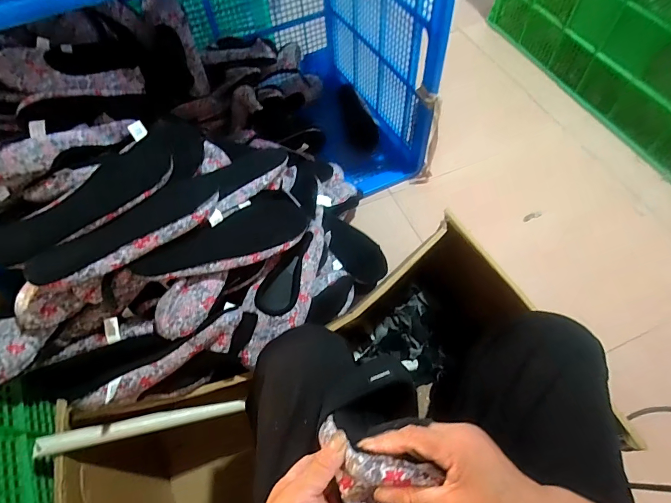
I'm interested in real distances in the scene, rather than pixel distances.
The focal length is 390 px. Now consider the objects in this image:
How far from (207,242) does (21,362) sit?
0.964 ft

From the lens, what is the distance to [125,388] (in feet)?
1.737

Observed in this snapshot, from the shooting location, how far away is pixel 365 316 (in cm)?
87.7

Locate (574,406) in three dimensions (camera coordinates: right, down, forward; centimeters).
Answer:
(27.8, 18.0, 45.2)

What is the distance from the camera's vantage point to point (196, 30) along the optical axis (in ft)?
3.389

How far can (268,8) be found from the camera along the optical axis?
1186 mm

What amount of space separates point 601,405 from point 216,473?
699mm

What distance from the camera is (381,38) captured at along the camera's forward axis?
103.2 cm

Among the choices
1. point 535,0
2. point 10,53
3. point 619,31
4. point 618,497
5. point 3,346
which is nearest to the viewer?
point 618,497

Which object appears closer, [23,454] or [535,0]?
[23,454]

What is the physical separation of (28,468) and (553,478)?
677 millimetres

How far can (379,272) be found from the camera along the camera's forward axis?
0.845m

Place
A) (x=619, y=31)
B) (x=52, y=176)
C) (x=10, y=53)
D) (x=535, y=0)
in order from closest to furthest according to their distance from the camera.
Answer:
(x=52, y=176)
(x=10, y=53)
(x=619, y=31)
(x=535, y=0)

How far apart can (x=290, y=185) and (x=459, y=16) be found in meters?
1.278

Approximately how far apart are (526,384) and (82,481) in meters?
0.629

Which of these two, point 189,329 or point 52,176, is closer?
point 189,329

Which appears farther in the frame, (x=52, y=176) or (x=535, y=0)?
(x=535, y=0)

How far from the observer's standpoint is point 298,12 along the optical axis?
3.945 feet

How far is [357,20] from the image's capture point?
110.0 cm

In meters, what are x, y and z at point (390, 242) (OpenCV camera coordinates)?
(0.142, -0.024, 1.013)

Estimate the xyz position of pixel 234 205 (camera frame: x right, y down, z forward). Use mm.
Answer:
(-163, -75, 627)

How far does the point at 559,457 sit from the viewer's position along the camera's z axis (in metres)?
0.431

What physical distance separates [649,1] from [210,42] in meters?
1.205
